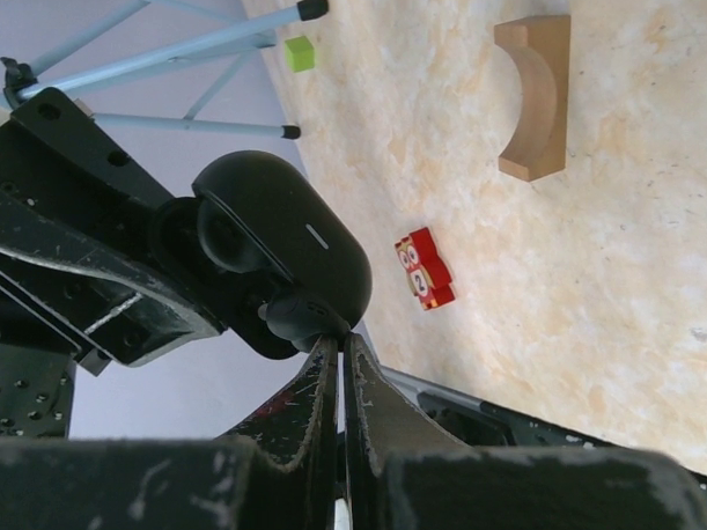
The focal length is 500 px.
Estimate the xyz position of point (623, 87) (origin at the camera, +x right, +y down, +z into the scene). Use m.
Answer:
(0.118, -0.078, 0.218)

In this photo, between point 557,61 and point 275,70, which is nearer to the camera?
point 557,61

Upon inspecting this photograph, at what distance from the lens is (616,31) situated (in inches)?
8.33

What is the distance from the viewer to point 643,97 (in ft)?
0.690

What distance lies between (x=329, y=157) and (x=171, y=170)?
0.264m

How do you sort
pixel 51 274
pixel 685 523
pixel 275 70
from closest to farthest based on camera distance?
pixel 685 523 → pixel 51 274 → pixel 275 70

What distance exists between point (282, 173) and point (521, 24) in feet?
0.505

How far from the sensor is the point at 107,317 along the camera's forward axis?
19.5 cm

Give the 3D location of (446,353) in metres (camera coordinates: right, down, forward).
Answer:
(0.094, 0.090, 0.508)

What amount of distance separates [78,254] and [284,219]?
0.081 m

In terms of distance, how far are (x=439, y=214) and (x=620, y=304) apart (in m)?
0.181

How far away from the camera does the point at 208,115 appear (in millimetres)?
738

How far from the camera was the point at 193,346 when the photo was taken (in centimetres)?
73.9

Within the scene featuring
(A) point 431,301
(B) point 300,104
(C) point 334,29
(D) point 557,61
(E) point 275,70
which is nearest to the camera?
(D) point 557,61

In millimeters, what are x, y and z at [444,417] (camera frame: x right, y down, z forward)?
(95, 158, 517)

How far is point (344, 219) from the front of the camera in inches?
26.40

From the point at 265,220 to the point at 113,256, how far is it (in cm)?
6.6

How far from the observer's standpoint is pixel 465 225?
0.383 metres

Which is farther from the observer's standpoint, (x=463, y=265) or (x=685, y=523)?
(x=463, y=265)

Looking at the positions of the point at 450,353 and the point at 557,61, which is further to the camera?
the point at 450,353

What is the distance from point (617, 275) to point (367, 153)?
305 mm

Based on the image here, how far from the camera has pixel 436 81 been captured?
1.148 ft

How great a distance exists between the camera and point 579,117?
0.805 feet
